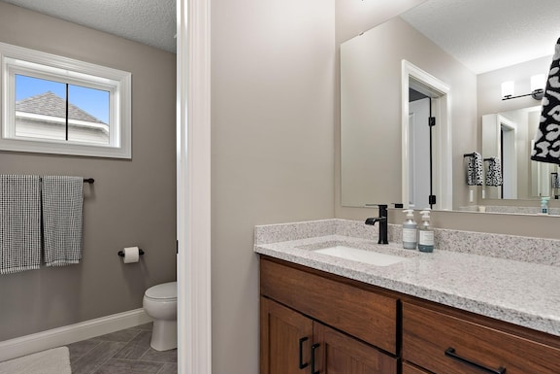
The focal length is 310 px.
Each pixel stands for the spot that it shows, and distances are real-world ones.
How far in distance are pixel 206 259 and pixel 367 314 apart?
65cm

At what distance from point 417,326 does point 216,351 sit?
2.79 feet

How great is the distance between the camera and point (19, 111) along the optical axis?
87.8 inches

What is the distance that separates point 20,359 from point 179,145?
1984mm

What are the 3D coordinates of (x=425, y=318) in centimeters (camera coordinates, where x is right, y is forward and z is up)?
(39, 83, -35)

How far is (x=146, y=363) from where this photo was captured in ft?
6.52

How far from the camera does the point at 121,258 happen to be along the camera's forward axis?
253 cm

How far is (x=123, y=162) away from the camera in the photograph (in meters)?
2.56

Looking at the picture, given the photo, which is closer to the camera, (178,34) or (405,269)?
(405,269)

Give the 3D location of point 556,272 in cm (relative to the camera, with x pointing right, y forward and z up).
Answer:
(87, 100, -27)

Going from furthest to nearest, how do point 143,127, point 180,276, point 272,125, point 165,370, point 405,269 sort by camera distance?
point 143,127
point 165,370
point 272,125
point 180,276
point 405,269

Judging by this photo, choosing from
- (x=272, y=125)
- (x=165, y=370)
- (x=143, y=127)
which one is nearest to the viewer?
(x=272, y=125)

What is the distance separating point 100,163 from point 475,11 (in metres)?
2.56

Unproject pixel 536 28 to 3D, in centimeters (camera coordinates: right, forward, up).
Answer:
(92, 114, 57)

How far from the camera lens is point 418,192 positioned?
146 cm

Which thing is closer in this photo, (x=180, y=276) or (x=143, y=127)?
(x=180, y=276)

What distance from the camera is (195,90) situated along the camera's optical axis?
4.06 ft

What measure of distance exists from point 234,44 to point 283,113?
0.38 meters

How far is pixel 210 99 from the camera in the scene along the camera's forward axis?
4.20 ft

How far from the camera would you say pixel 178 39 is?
1.28m

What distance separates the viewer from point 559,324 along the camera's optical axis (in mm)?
615

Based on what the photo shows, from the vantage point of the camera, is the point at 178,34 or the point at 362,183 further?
the point at 362,183

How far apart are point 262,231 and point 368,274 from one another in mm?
592
